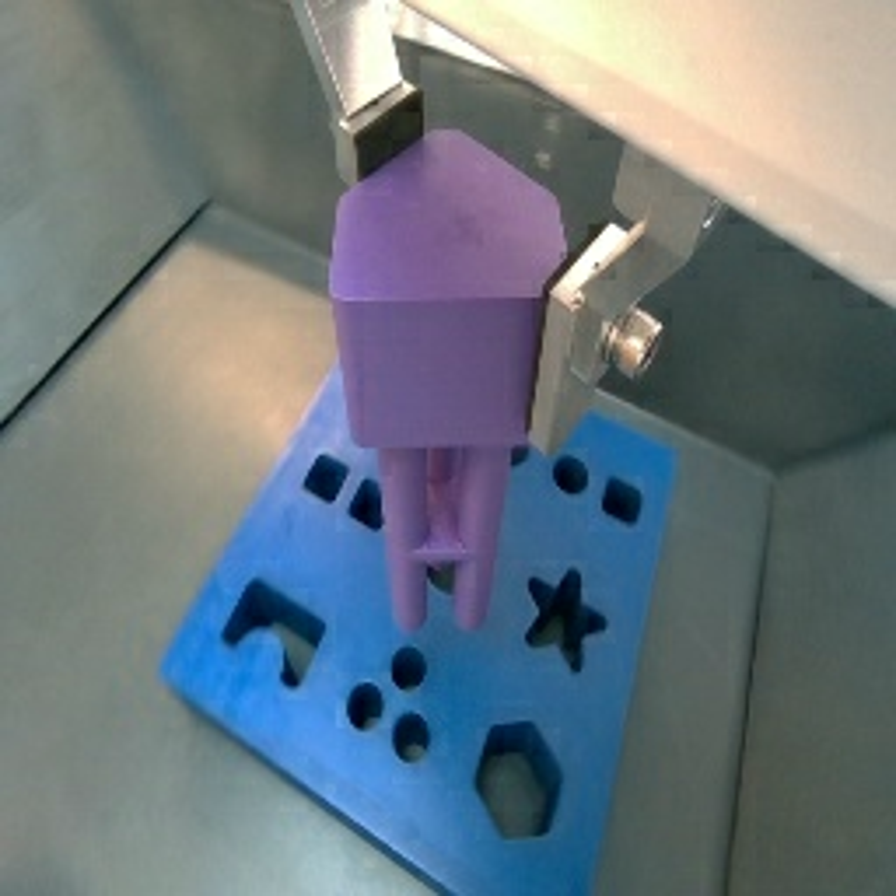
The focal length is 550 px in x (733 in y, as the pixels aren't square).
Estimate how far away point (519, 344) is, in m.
0.128
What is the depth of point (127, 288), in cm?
48.0
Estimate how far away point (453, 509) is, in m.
0.197
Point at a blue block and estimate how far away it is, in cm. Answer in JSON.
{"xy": [435, 750], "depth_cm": 26.8}
